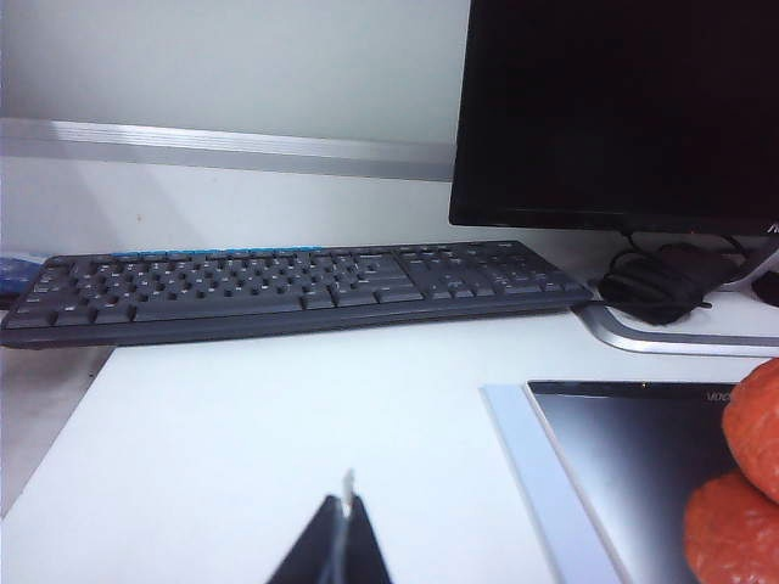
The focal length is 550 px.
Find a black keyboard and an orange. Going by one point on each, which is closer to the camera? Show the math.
Black keyboard: pixel (292, 285), depth ≈ 44.0 cm
Orange: pixel (755, 426), depth ≈ 26.3 cm
Compare the depths: 26.3 < 44.0
Answer: orange
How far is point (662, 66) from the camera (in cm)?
38.7
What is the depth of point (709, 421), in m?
0.348
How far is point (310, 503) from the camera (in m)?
0.266
